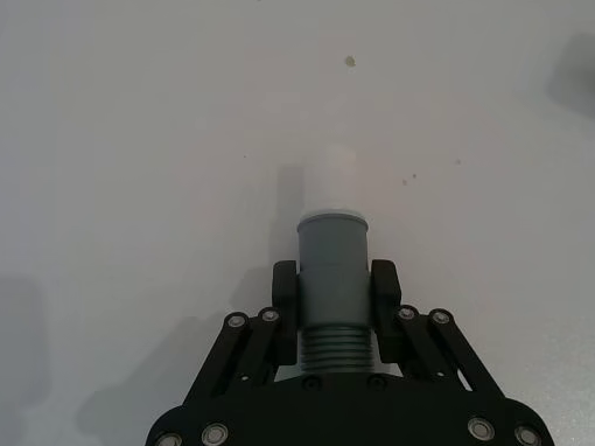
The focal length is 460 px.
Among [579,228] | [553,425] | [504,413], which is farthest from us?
[579,228]

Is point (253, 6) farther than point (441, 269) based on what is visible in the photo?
Yes

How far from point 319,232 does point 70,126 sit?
0.103 m

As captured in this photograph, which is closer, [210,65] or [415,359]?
[415,359]

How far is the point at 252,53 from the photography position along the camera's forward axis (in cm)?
19.7

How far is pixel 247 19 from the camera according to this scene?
0.666 ft

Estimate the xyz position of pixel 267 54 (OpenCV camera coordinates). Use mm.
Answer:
(-13, -73, 198)

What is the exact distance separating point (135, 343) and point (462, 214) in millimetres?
130

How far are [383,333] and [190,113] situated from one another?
112 millimetres

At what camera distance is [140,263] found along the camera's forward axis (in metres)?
0.161

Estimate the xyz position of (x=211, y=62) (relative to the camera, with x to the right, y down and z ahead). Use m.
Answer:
(-0.036, -0.067, 0.193)

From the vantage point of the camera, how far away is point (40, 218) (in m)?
0.162

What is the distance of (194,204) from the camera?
0.561 feet

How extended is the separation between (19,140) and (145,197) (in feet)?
0.167

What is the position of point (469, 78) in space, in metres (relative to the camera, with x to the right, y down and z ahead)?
(0.079, -0.066, 0.206)

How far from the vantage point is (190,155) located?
0.177 m

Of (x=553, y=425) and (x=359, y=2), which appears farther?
(x=359, y=2)

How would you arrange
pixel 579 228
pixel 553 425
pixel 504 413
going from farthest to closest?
pixel 579 228
pixel 553 425
pixel 504 413

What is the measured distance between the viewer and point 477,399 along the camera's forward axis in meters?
0.100

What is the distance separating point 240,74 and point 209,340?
4.25 inches

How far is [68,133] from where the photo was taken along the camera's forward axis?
6.87 inches

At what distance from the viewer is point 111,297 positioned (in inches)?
6.15
